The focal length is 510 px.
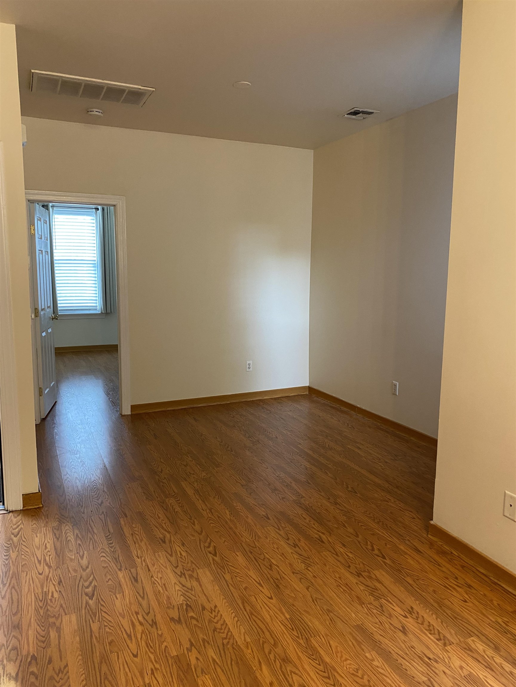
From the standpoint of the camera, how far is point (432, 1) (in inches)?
98.6

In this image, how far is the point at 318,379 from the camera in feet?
18.9

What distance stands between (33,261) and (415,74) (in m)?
3.50

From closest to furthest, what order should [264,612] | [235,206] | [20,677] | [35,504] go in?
1. [20,677]
2. [264,612]
3. [35,504]
4. [235,206]

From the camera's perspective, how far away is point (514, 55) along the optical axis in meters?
2.15

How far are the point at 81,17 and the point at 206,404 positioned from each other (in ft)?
12.0

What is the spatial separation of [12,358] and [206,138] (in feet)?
10.3

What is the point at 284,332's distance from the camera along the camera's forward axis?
5.75 metres

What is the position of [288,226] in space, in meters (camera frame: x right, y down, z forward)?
(0.33, -1.28, 5.61)

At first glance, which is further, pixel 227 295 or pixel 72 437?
pixel 227 295

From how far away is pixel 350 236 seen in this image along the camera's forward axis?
5098 mm

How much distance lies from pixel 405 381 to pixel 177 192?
2.82 m

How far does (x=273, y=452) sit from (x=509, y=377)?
2165 millimetres

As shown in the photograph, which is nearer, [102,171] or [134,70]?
[134,70]

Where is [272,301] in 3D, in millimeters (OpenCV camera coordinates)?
(162, -461, 5637)

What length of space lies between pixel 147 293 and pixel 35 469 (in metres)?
2.35

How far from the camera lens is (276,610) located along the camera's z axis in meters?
2.16

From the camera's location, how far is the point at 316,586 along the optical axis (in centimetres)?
233

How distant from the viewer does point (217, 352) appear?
544cm

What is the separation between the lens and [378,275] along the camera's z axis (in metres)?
4.72

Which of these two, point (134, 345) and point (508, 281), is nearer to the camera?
point (508, 281)

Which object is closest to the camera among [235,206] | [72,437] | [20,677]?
[20,677]

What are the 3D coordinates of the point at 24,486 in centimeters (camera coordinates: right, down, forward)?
(-139, 85, 305)
